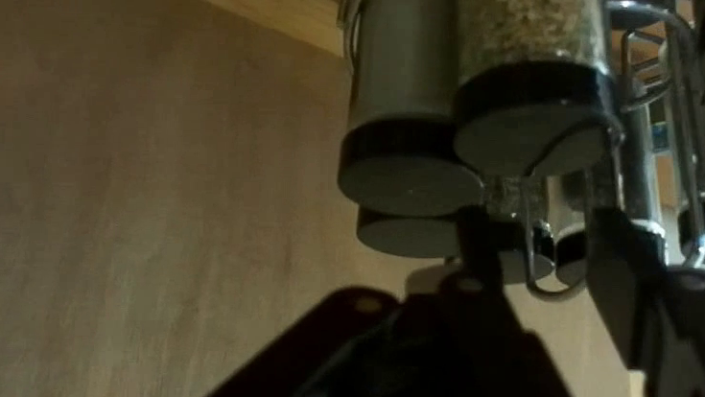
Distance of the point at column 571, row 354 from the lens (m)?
0.523 metres
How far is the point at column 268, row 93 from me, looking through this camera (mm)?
449 millimetres
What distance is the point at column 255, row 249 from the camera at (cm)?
42.0 centimetres
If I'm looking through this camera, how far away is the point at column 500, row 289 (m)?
0.127 metres
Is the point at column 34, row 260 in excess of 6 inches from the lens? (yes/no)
yes
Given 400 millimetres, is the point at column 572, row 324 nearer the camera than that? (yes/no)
no
